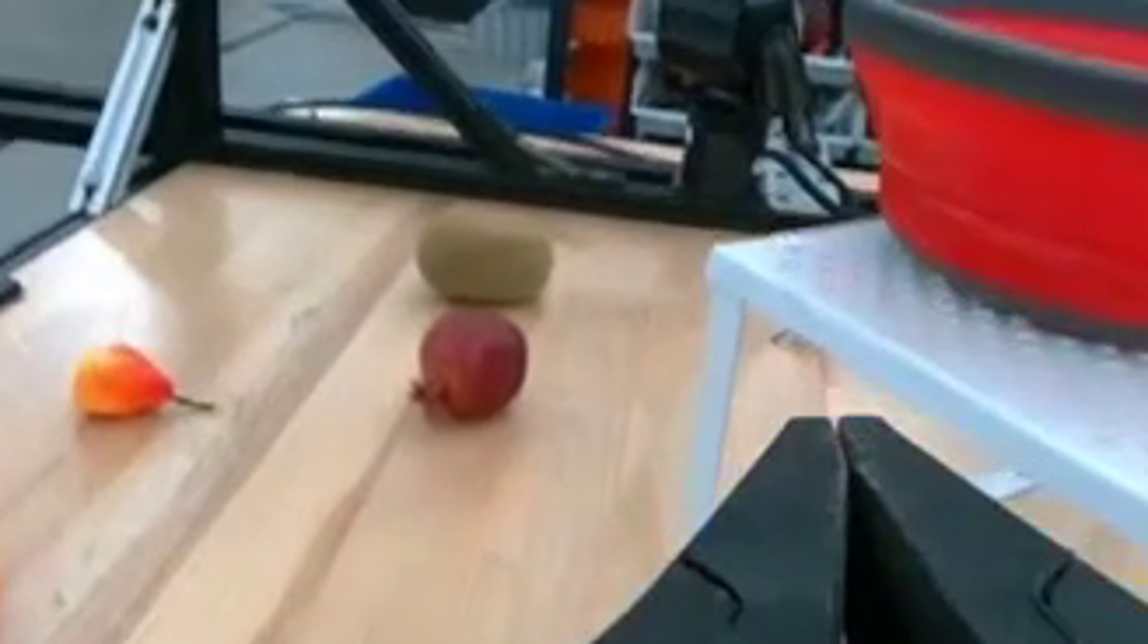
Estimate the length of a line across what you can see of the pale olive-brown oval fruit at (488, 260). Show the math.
True size ≈ 7.0 cm
Endpoints: (417, 255), (549, 266)
Apparent size = √((549 − 417)² + (266 − 255)²) = 132 px
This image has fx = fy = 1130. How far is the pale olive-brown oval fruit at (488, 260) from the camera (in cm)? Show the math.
Distance = focal length × true size ÷ apparent size = 1130 × 7.0 ÷ 132 = 59.9 cm
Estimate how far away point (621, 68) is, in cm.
270.2
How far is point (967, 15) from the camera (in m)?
0.417
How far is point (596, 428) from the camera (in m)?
0.505
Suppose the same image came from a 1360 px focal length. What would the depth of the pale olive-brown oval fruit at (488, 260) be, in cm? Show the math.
Distance = focal length × true size ÷ apparent size = 1360 × 7.0 ÷ 132 = 72.1 cm
